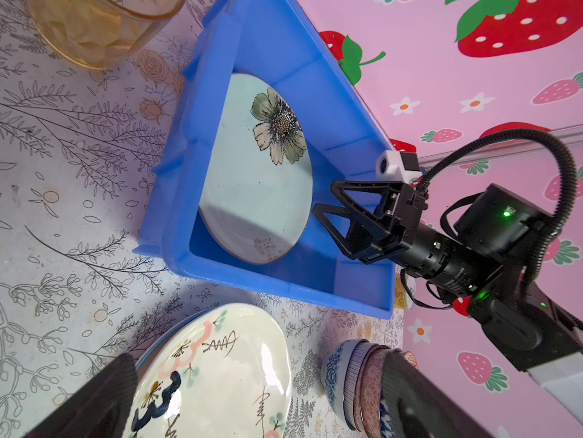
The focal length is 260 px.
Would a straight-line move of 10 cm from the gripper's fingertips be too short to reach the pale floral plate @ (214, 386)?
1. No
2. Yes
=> 2
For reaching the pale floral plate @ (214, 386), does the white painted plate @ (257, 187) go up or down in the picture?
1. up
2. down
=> 2
